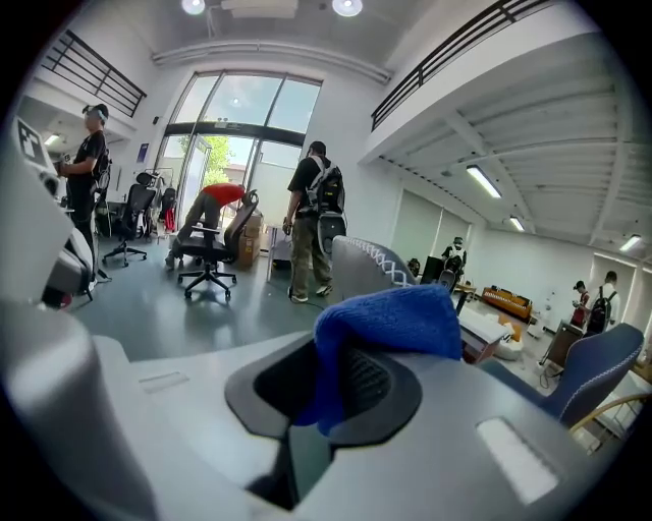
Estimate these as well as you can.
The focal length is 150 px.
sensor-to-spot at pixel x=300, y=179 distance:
4.2 ft
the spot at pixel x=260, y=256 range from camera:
9.6 ft
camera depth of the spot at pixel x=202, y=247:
3.6 ft
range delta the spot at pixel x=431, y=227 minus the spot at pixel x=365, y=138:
3.3 ft
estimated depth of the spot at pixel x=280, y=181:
9.6 ft
